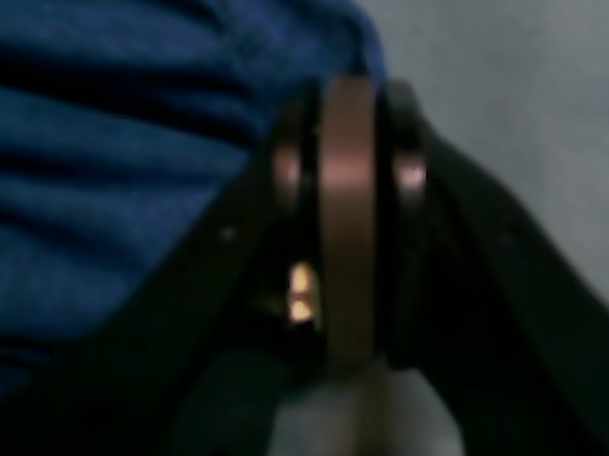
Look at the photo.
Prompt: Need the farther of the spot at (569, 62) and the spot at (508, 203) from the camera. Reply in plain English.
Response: Of the spot at (569, 62) and the spot at (508, 203), the one with the larger depth is the spot at (569, 62).

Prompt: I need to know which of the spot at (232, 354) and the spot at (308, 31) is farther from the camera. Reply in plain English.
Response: Of the spot at (232, 354) and the spot at (308, 31), the camera is farther from the spot at (308, 31).

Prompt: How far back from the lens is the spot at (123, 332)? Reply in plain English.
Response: In camera coordinates, the spot at (123, 332) has a depth of 6.9cm.

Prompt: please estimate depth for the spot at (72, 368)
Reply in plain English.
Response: The spot at (72, 368) appears at a camera distance of 6.4cm.

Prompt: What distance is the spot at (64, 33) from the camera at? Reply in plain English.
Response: The spot at (64, 33) has a depth from the camera of 12.9cm.

